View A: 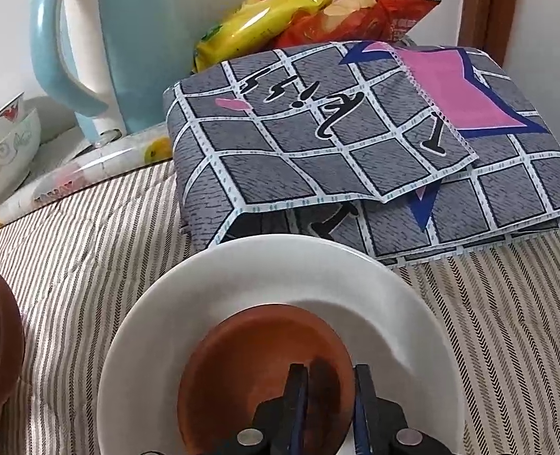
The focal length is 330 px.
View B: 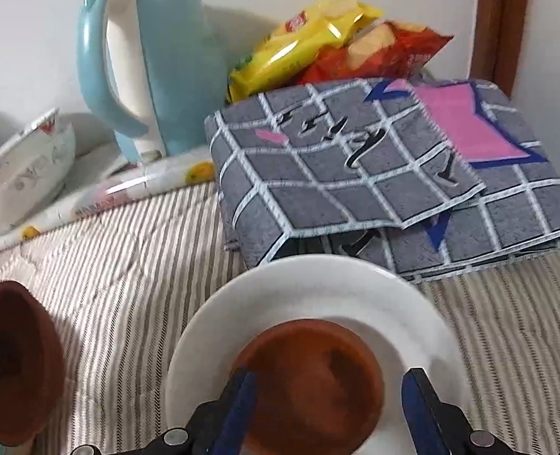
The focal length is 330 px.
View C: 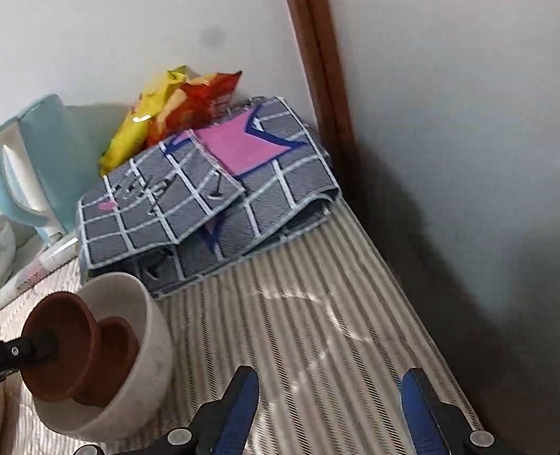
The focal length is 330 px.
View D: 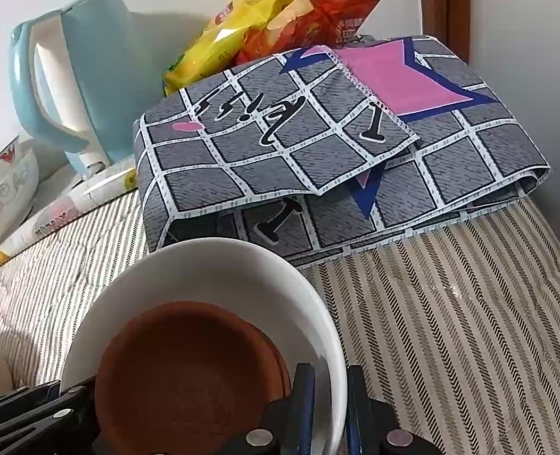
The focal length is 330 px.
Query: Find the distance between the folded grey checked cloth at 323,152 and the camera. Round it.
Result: 0.20 m
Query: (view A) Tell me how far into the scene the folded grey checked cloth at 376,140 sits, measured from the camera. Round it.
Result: 0.19 m
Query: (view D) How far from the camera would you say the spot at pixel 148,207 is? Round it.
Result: 0.17 m
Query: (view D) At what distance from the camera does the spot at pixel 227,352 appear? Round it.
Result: 0.12 m
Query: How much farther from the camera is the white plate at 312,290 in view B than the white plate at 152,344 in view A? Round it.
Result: 0.04 m
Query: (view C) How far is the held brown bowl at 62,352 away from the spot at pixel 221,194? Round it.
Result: 0.19 m
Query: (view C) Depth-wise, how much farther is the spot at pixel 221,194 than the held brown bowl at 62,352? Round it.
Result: 0.12 m
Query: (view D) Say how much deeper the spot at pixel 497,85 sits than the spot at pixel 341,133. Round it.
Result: 0.12 m
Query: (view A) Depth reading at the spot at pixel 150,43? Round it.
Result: 0.25 m
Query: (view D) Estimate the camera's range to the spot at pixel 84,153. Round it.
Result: 0.29 m
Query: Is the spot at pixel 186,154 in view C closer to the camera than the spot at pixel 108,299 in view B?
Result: no
